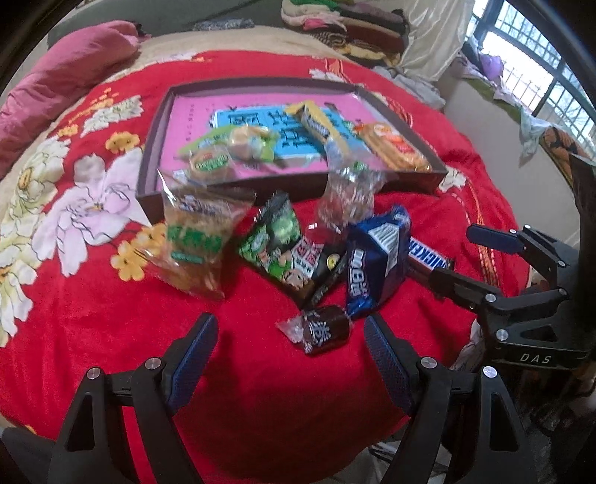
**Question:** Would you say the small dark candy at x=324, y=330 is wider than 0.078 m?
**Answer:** no

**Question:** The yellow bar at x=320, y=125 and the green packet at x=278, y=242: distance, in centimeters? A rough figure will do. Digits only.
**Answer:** 13

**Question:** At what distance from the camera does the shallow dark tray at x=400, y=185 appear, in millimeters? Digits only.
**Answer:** 198

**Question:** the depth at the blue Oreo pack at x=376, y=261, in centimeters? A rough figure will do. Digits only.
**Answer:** 13

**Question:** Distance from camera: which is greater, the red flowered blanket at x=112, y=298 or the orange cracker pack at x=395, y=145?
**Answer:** orange cracker pack

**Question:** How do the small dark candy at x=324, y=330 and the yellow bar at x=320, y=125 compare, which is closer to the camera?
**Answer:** small dark candy

